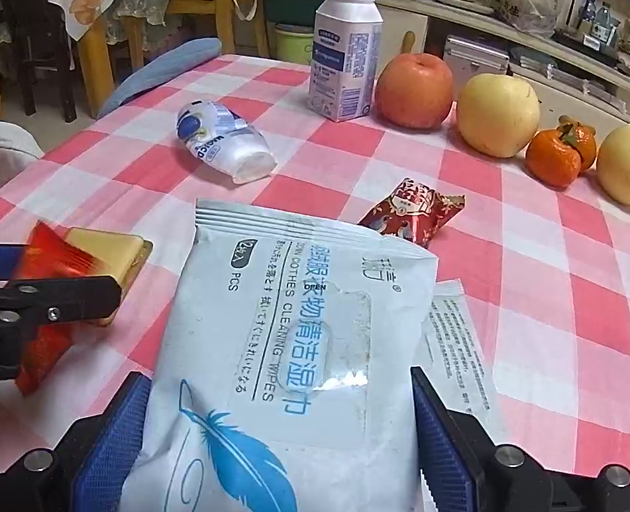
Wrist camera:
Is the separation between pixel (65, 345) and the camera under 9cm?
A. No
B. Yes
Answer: A. No
